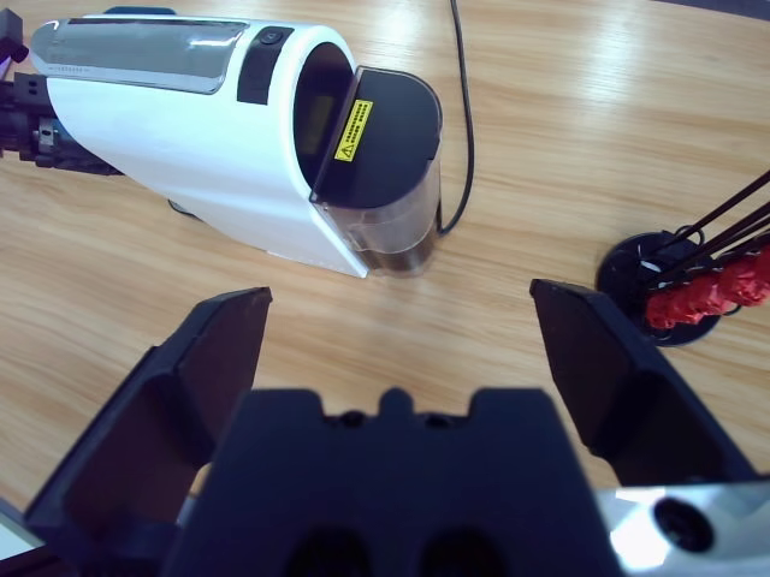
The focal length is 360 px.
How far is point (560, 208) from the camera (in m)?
0.373
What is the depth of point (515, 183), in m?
0.387
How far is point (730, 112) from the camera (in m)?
0.366
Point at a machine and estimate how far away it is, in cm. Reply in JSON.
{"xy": [181, 109], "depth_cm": 20.5}
